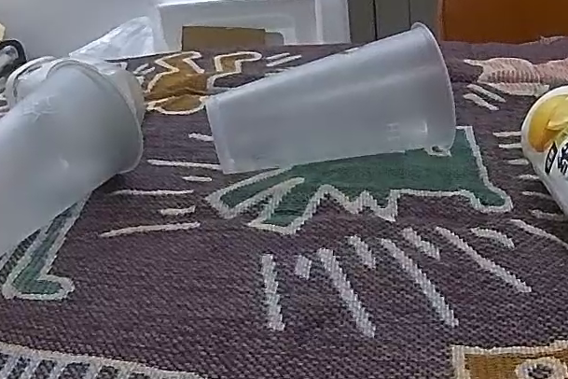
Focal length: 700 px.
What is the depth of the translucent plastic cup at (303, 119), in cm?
43.9
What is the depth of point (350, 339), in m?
0.302
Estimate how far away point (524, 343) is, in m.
0.279
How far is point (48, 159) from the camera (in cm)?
39.8
